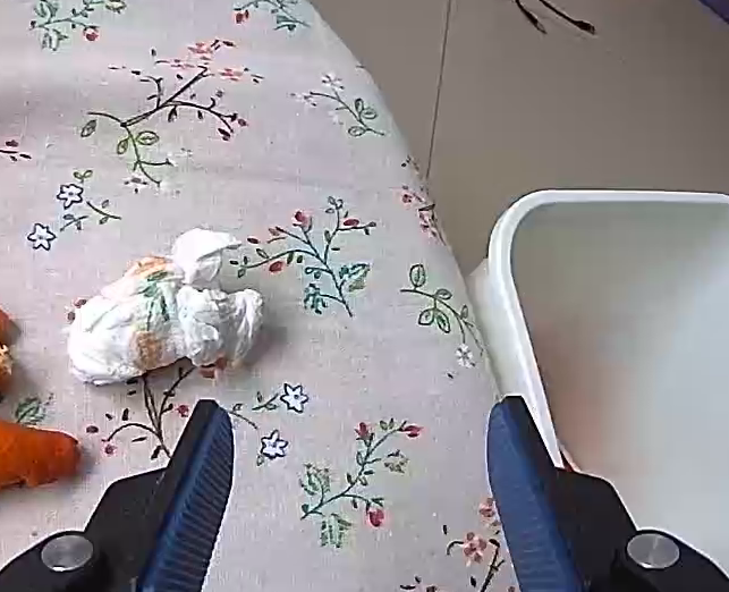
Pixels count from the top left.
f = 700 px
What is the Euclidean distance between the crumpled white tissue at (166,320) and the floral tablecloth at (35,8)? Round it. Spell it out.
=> fifteen centimetres
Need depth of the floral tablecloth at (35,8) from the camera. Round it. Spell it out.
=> twenty-four centimetres
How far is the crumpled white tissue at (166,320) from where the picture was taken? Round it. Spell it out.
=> twenty centimetres
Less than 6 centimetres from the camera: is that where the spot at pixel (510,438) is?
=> no
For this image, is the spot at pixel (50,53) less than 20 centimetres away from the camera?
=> no
